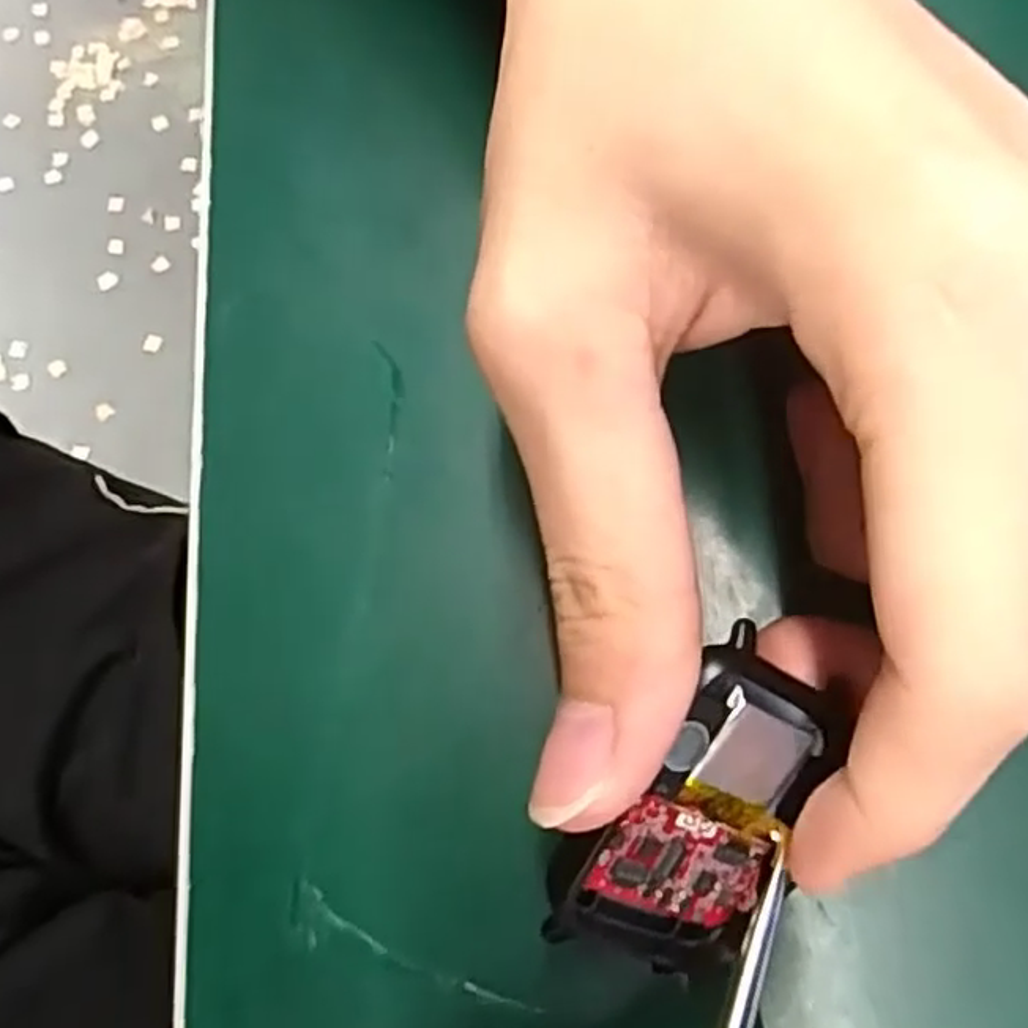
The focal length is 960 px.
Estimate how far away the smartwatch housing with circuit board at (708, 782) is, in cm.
13.4
